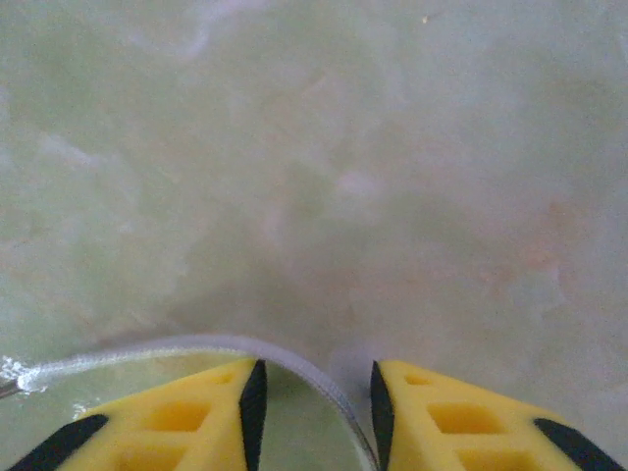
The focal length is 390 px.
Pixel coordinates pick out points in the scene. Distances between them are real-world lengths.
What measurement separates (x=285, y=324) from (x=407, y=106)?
64mm

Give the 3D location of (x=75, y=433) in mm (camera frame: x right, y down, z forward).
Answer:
(-38, 31, 60)

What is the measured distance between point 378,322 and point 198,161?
0.199 feet

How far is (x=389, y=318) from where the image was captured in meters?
0.097

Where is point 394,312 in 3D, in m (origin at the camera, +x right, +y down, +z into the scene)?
(0.020, 0.020, 0.097)

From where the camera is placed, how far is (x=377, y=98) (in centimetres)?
9.9

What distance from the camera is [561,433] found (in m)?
0.060

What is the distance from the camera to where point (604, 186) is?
100 mm

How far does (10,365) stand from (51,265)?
1.04 inches

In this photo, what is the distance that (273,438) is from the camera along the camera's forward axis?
96mm

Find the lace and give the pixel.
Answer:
(148, 350)

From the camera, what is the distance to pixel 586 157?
0.328 feet

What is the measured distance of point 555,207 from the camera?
9.9 centimetres

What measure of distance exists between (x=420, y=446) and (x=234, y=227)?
0.063 metres

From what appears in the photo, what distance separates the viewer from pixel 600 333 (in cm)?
9.9
